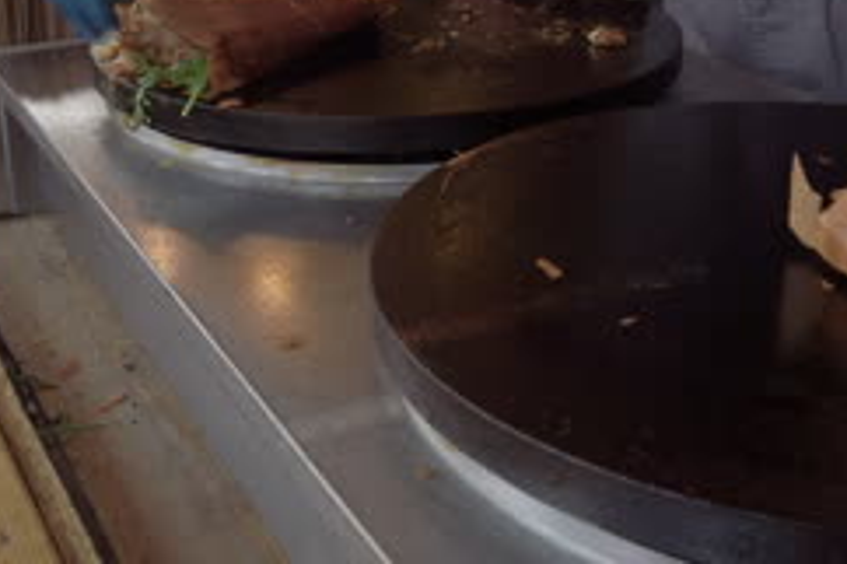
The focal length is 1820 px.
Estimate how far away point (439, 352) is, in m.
0.884
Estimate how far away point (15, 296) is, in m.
1.232
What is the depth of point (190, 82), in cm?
117.6
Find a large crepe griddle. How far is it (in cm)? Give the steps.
Location: (442, 71)
Edges: (120, 106), (673, 29)
Size in pixels = √((673 - 120)² + (106 - 29)²) = 558 px
Actual size ≈ 37.5 cm
Depth = focal length · actual size / size in pixels = 1820 · 37.5 / 558 = 122.3 cm
